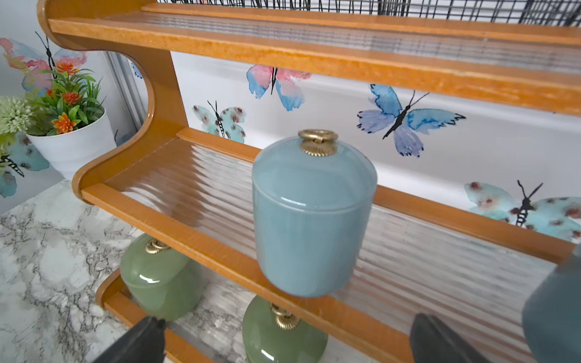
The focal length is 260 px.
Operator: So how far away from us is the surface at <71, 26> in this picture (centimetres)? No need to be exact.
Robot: about 19cm
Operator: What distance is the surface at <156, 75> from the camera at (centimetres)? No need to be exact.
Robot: about 29cm
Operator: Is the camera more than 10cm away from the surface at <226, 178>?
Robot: yes
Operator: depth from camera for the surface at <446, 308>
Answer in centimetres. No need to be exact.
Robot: about 18cm
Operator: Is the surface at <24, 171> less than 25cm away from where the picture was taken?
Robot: no
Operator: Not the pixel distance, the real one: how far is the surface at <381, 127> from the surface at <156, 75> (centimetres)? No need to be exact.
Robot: about 32cm
